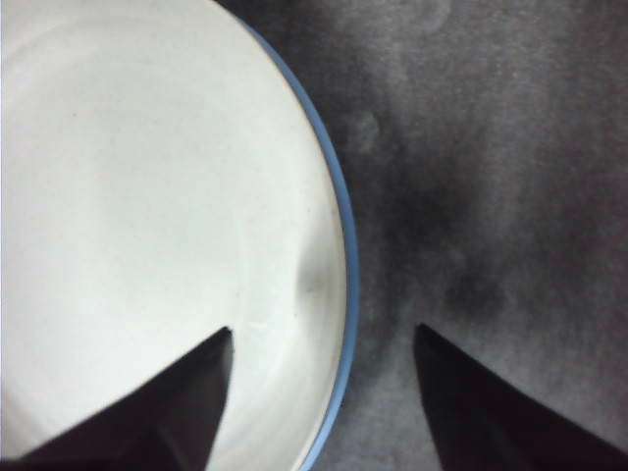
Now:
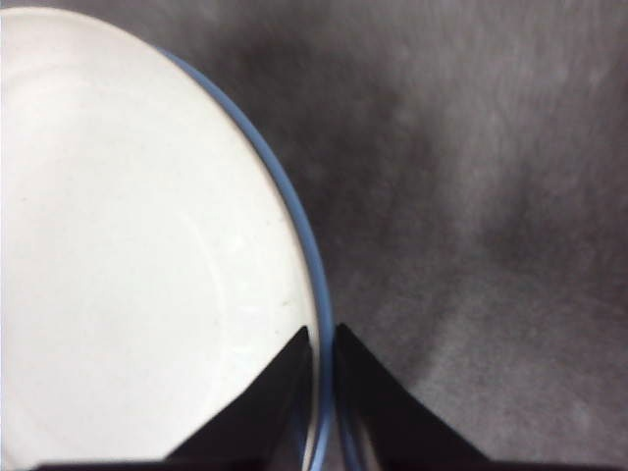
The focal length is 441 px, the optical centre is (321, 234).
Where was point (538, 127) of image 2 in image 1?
out of view
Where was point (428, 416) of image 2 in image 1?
on the gripper
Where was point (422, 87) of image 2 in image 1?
out of view
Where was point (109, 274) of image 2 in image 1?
out of view
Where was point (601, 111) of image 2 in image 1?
out of view
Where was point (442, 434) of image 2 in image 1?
on the gripper
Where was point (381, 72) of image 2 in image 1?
out of view
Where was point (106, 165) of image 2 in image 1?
out of view
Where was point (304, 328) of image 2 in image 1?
on the gripper
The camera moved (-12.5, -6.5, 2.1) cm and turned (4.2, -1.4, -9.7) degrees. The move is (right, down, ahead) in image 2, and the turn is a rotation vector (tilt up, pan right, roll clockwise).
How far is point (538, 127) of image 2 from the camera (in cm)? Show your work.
In image 1: out of view, so can't triangulate
Depth ≈ 16.5 cm
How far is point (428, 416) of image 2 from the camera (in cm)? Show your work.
In image 1: it moves with the camera, so can't triangulate
Depth ≈ 7.7 cm
